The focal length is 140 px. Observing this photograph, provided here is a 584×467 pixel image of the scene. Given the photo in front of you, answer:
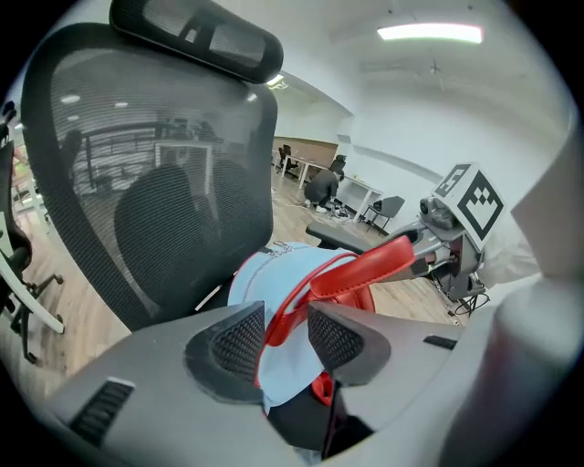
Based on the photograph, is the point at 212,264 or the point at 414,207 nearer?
the point at 212,264

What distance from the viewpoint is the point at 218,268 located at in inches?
11.82

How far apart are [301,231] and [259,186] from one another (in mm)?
1431

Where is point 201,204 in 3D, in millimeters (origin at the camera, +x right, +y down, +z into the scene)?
(-165, -54, 227)

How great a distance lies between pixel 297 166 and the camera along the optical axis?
14.788 feet

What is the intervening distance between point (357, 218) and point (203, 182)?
9.054 ft

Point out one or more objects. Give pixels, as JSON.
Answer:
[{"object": "red strap", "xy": [365, 264]}]

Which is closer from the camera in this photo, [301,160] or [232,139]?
[232,139]

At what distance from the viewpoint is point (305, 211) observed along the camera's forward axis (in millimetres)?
2360

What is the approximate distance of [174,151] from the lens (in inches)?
6.15

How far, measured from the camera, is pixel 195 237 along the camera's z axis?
23.0 centimetres

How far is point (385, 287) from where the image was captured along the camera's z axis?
125.1cm

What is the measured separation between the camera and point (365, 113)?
2248 millimetres

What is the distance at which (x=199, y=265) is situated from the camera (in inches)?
9.86

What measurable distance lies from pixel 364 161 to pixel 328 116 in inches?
68.24

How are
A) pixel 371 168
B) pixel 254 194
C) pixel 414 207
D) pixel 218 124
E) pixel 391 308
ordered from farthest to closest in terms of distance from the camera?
pixel 371 168 → pixel 414 207 → pixel 391 308 → pixel 254 194 → pixel 218 124

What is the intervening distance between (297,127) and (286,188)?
2.693 metres

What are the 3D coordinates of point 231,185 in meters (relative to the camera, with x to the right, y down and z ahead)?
(-0.129, -0.105, 0.279)
